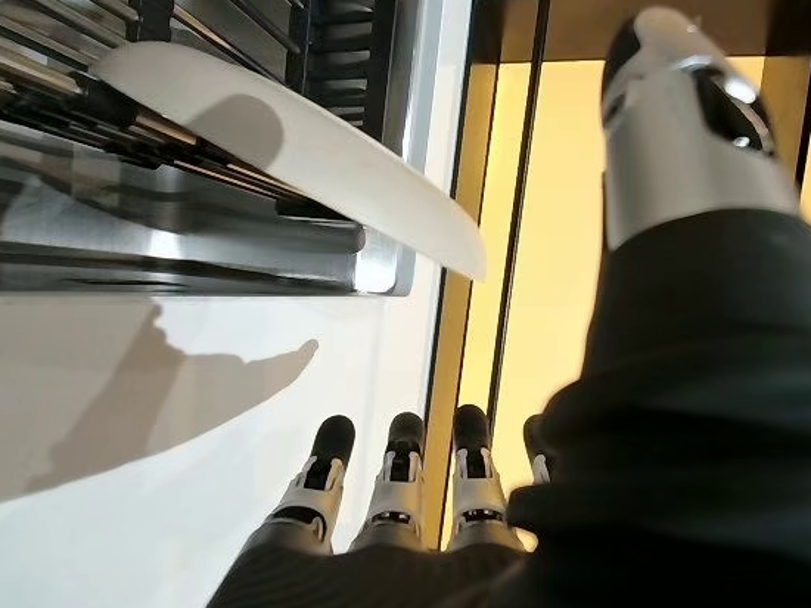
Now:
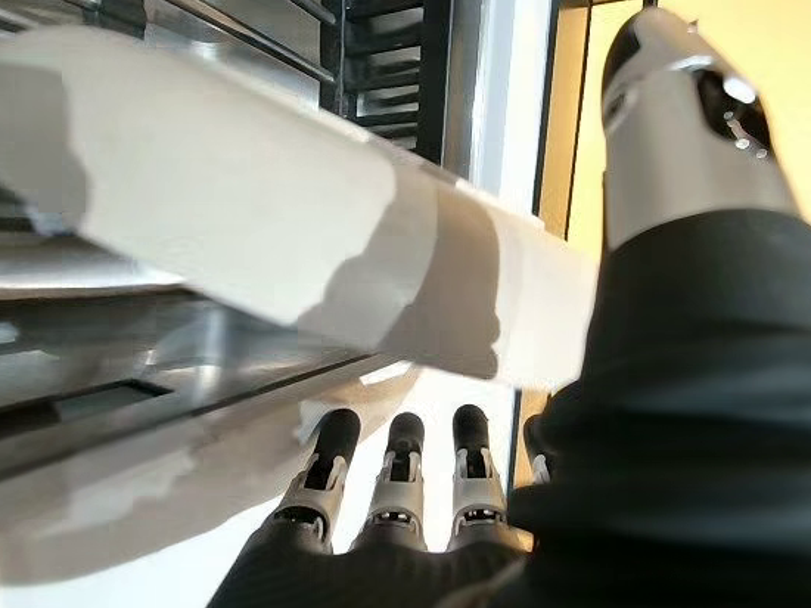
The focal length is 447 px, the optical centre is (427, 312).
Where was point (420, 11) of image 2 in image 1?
[367, 52]
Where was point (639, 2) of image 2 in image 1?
[530, 64]
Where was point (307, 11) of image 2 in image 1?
[279, 41]
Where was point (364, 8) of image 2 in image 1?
[324, 44]
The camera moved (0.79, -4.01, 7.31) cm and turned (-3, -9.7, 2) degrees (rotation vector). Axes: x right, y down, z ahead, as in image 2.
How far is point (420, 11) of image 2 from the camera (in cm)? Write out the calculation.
In image 1: (367, 52)
Lens distortion: small
With the camera's turn undone = (367, 52) rotated by (3, 9.7, -2) degrees = (433, 24)
Disparity in x = 433 - 420 = 13 px
Pixels from centre = 433 - 427 = 6 px
Depth = (focal length * move right - pixels from centre * move ahead) / disparity = (447 * 0.79 - 6 * 7.31) / 13 = (353.13 - 43.86) / 13 = 309.27 / 13 = 23.8 cm
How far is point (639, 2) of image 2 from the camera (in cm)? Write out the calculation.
In image 1: (530, 64)
Lens distortion: small
With the camera's turn undone = (530, 64) rotated by (3, 9.7, -2) degrees = (608, 12)
Disparity in x = 608 - 639 = -31 px
Pixels from centre = 608 - 427 = 181 px
Depth = (focal length * move right - pixels from centre * move ahead) / disparity = (447 * 0.79 - 181 * 7.31) / (-31) = (353.13 - 1323.11) / (-31) = -969.98 / (-31) = 31.3 cm
